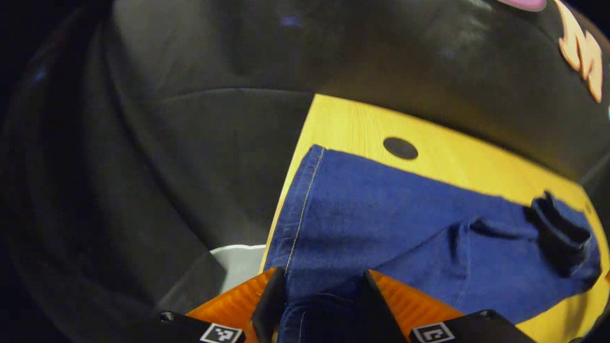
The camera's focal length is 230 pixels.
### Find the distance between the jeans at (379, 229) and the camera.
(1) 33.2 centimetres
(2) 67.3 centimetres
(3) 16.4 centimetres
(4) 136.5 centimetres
3

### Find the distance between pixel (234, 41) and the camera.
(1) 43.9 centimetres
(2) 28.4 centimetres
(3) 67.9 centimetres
2

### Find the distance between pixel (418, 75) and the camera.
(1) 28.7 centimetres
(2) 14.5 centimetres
1

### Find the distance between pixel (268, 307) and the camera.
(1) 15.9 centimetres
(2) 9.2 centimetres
2

